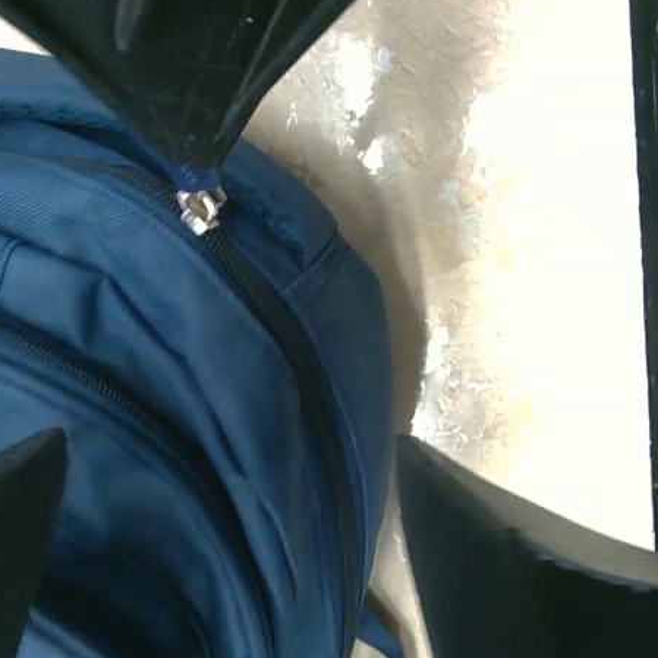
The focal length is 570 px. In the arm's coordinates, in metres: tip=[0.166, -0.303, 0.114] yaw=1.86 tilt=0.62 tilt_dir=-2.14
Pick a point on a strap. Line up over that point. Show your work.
Strap: at (375, 635)
Where the gripper would land: (228, 441)
Offset right in the image ≈ 0.029 m
Offset up in the image ≈ -0.161 m
Image right, in the arm's axes = (cos(yaw), sin(yaw)) = (cos(1.86), sin(1.86)) = (-0.285, 0.958)
Image up, in the arm's axes = (-sin(yaw), cos(yaw)) = (-0.958, -0.285)
Move = offset right × image right + offset up × image up = 0.029 × (-0.285, 0.958) + (-0.161) × (-0.958, -0.285) = (0.146, 0.074) m
Goal = tip + move = (0.166, -0.303) + (0.146, 0.074) = (0.312, -0.229) m
Length of the move = √(0.146² + 0.074²) = 0.164 m
Lined up already (within 0.02 m)? 0.164 ≥ 0.02, so no
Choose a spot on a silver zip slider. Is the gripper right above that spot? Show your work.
Silver zip slider: at (200, 207)
Where the gripper would land: (228, 441)
Offset right in the image ≈ -0.014 m
Offset up in the image ≈ 0.056 m
Image right, in the arm's axes = (cos(yaw), sin(yaw)) = (cos(1.86), sin(1.86)) = (-0.285, 0.958)
Image up, in the arm's axes = (-sin(yaw), cos(yaw)) = (-0.958, -0.285)
Move = offset right × image right + offset up × image up = -0.014 × (-0.285, 0.958) + 0.056 × (-0.958, -0.285) = (-0.050, -0.029) m
Goal = tip + move = (0.166, -0.303) + (-0.050, -0.029) = (0.116, -0.332) m
Length of the move = √((-0.050)² + (-0.029)²) = 0.058 m
Lined up (within 0.02 m)? 0.058 ≥ 0.02, so no
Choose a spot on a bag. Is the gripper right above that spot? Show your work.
Bag: at (5, 276)
Where the gripper would land: (228, 441)
Offset right in the image ≈ -0.072 m
Offset up in the image ≈ 0.035 m
Image right, in the arm's axes = (cos(yaw), sin(yaw)) = (cos(1.86), sin(1.86)) = (-0.285, 0.958)
Image up, in the arm's axes = (-sin(yaw), cos(yaw)) = (-0.958, -0.285)
Move = offset right × image right + offset up × image up = -0.072 × (-0.285, 0.958) + 0.035 × (-0.958, -0.285) = (-0.013, -0.079) m
Goal = tip + move = (0.166, -0.303) + (-0.013, -0.079) = (0.153, -0.382) m
Length of the move = √((-0.013)² + (-0.079)²) = 0.080 m
Lined up (within 0.02 m)? 0.080 ≥ 0.02, so no
